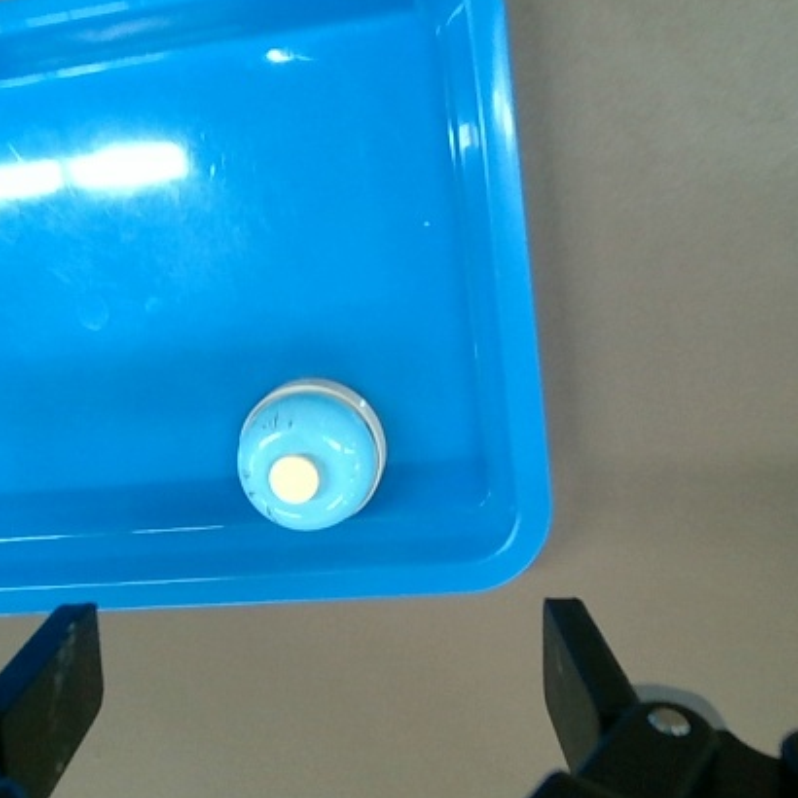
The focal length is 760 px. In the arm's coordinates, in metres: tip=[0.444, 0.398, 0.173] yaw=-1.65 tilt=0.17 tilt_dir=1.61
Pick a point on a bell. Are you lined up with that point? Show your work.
Bell: pixel (306, 458)
Going straight down, the gripper lands at: (408, 422)
Error right in the picture: about -0.036 m
Error up in the picture: about -0.006 m
Picture right, in the arm's axes = (cos(yaw), sin(yaw)) = (cos(-1.65), sin(-1.65)) = (-0.079, -0.997)
Picture up, in the arm's axes = (-sin(yaw), cos(yaw)) = (0.997, -0.079)
Move = error right * picture right + error up * picture up = -0.036 * (-0.079, -0.997) + (-0.006) * (0.997, -0.079) = (-0.003, 0.036) m
New position = tip + move = (0.444, 0.398) + (-0.003, 0.036) = (0.441, 0.434) m
Distance to move = sqrt((-0.003)^2 + 0.036^2) = 0.036 m
Lined up (within 0.02 m)? 0.036 >= 0.02, so no
